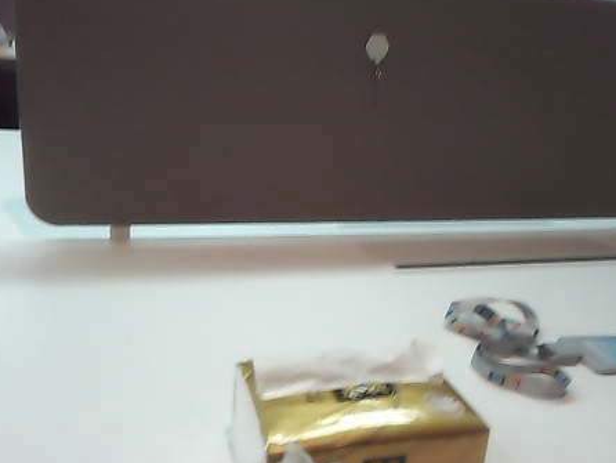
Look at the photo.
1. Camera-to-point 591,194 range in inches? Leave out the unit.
38.9
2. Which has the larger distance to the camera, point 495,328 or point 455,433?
point 495,328
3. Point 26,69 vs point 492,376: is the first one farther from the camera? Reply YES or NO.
YES
